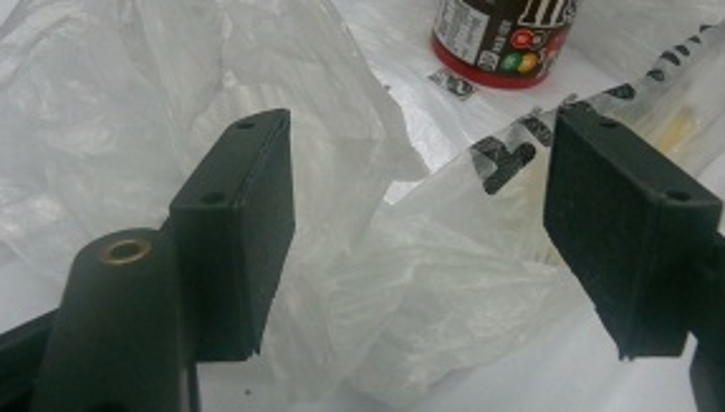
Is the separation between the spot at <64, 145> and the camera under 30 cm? yes
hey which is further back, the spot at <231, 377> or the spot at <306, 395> the spot at <231, 377>
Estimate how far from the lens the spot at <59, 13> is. 18.0 cm
